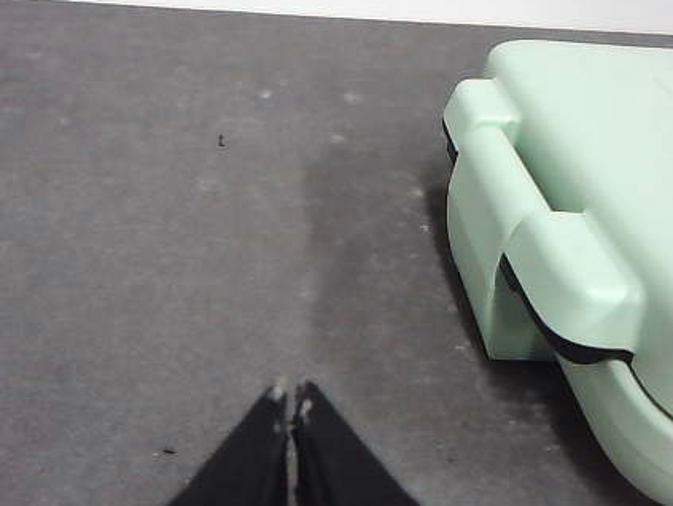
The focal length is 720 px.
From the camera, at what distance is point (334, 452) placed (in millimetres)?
94

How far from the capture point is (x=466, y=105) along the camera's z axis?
34.2 cm

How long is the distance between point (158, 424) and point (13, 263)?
0.12m

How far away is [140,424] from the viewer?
261 millimetres

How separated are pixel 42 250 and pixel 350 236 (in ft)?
0.50

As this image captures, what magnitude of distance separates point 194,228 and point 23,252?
0.08 metres

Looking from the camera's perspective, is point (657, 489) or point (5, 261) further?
point (5, 261)

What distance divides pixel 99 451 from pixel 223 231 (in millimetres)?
145

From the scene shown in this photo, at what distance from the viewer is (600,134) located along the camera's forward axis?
296mm

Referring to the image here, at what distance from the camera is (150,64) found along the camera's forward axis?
1.802ft

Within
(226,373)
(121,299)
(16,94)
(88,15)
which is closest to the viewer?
(226,373)

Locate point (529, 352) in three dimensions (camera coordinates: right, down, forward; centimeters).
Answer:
(7.8, 4.0, 30.1)

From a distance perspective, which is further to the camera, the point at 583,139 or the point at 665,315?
the point at 583,139

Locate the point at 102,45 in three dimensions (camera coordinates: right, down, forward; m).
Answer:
(-0.190, -0.169, 0.574)

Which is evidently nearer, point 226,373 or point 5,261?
point 226,373

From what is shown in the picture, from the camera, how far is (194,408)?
0.27 meters

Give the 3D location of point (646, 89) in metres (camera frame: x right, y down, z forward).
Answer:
(0.141, -0.075, 0.340)

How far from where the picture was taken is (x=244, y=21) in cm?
65.6

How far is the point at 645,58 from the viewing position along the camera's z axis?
0.38 metres

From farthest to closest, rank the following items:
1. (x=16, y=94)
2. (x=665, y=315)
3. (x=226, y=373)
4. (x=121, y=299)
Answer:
1. (x=16, y=94)
2. (x=121, y=299)
3. (x=226, y=373)
4. (x=665, y=315)

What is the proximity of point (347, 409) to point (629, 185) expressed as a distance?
0.427 ft

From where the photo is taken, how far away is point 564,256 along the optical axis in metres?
0.24

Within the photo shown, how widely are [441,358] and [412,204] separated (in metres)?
0.13
